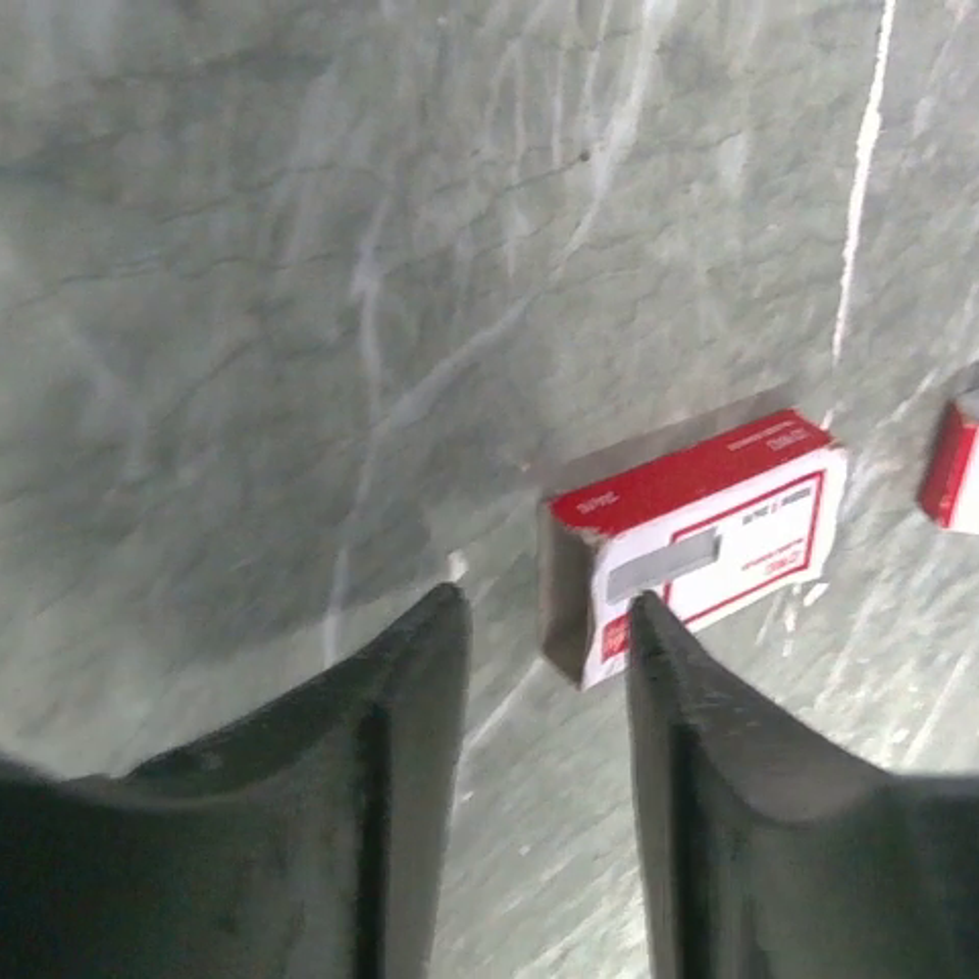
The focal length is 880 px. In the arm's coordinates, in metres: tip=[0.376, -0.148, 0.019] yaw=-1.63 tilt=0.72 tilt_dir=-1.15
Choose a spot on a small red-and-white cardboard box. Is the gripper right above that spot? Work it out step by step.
Small red-and-white cardboard box: pixel (700, 529)
Where the gripper would land: (485, 545)
Offset right in the image: about 0.039 m
Offset up in the image: about -0.004 m
Image right, in the arm's axes = (cos(yaw), sin(yaw)) = (cos(-1.63), sin(-1.63)) = (-0.059, -0.998)
Image up, in the arm's axes = (-sin(yaw), cos(yaw)) = (0.998, -0.059)
Move = offset right * image right + offset up * image up = 0.039 * (-0.059, -0.998) + (-0.004) * (0.998, -0.059) = (-0.006, -0.039) m
Goal = tip + move = (0.376, -0.148) + (-0.006, -0.039) = (0.370, -0.187) m
Distance to move = sqrt((-0.006)^2 + (-0.039)^2) = 0.039 m
Lined up (within 0.02 m)? 0.039 >= 0.02, so no
